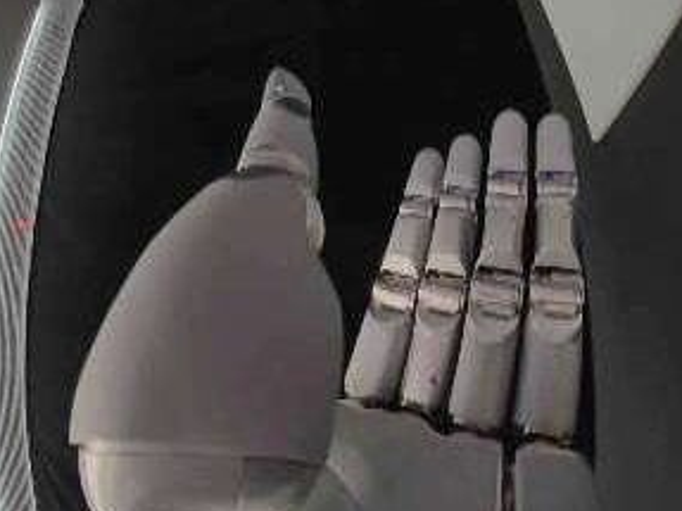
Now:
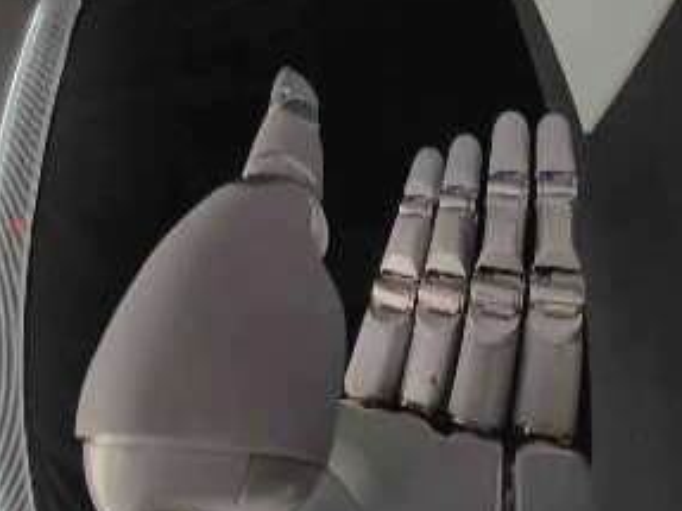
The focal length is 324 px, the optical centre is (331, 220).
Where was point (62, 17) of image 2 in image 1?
[65, 17]
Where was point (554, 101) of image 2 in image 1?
[558, 101]
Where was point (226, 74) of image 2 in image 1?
[228, 75]
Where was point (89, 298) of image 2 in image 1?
[90, 298]
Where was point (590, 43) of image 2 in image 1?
[597, 45]
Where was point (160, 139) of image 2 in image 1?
[161, 139]
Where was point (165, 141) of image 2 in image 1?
[166, 141]
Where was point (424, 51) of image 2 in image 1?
[427, 51]
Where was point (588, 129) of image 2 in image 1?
[595, 132]
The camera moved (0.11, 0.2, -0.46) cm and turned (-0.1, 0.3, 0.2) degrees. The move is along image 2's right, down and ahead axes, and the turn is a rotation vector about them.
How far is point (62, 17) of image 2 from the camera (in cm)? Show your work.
Match in image 1: (65, 17)
Lens distortion: too large to triangulate
Estimated depth ≈ 123.6 cm
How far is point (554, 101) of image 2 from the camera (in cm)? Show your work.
Match in image 1: (558, 101)
Lens distortion: too large to triangulate
Estimated depth ≈ 24.9 cm
